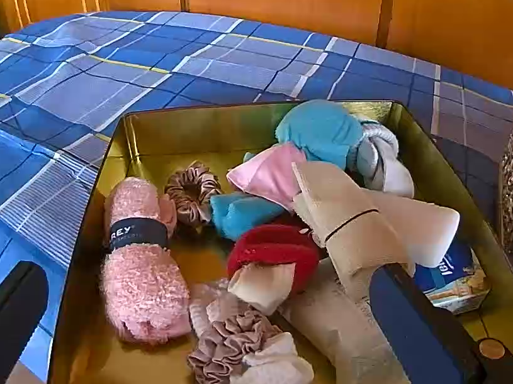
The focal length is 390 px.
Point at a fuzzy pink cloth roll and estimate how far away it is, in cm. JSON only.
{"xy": [142, 278], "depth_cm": 21.9}
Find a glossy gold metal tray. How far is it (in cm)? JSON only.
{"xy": [85, 340], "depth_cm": 21.9}
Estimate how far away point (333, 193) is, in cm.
24.4
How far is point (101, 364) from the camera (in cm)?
21.3
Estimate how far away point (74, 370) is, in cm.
19.5
